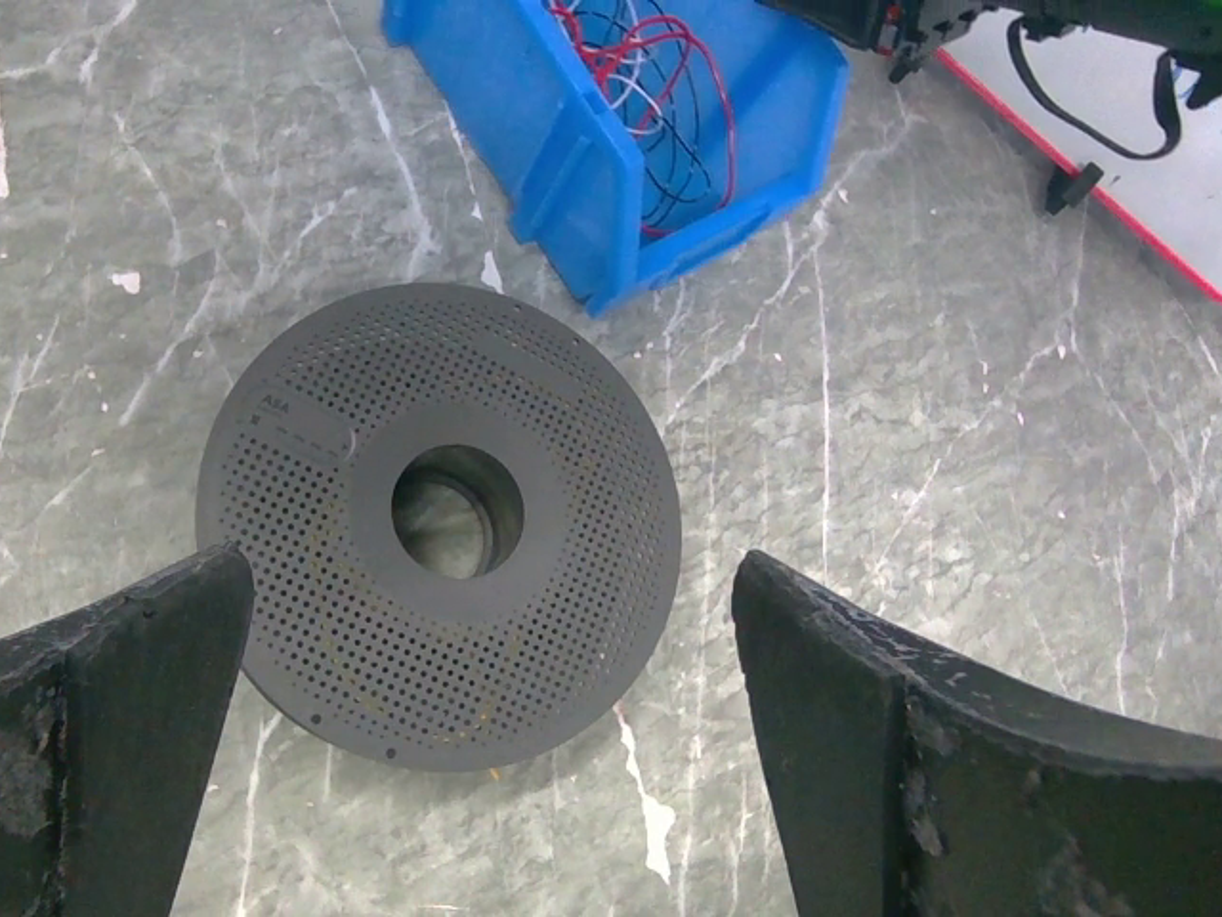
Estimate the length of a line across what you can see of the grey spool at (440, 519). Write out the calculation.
Physical size ≈ 19.6 cm
Edges: (360, 295), (525, 757)
Size in pixels = sqrt((525 - 360)^2 + (757 - 295)^2) = 491 px
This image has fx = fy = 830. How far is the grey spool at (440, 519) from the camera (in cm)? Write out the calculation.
Distance = focal length * physical size / size in pixels = 830 * 19.6 / 491 = 33.1 cm
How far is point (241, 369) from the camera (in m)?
0.39
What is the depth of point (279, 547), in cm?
30.7
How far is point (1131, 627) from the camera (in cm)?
52.5
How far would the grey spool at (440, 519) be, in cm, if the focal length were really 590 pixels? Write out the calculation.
Distance = focal length * physical size / size in pixels = 590 * 19.6 / 491 = 23.6 cm
